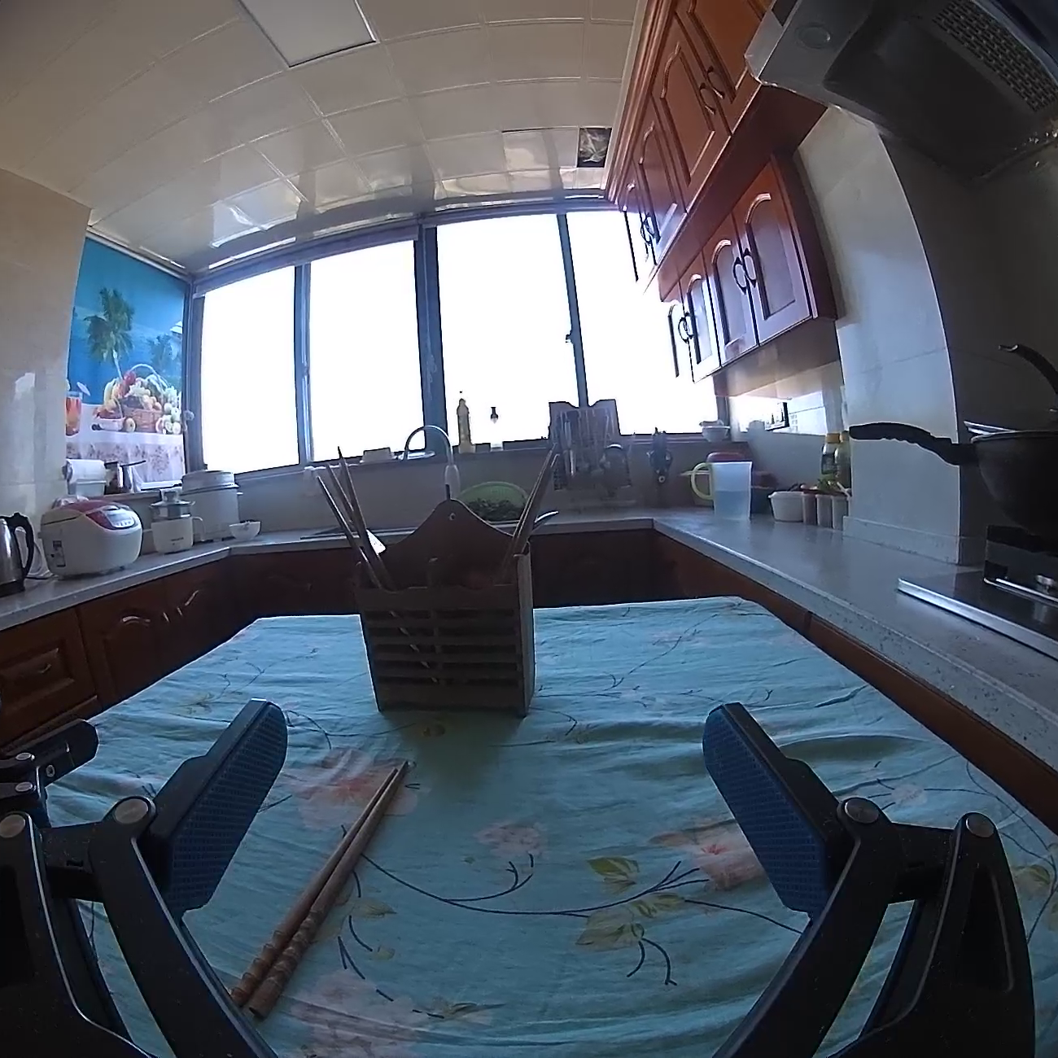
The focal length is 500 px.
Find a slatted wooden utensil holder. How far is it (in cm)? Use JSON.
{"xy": [456, 644], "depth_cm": 39.0}
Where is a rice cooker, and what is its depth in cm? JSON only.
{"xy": [85, 538], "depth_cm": 100.3}
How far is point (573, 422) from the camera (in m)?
2.085
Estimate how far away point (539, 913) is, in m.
0.183
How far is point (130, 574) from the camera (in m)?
1.039
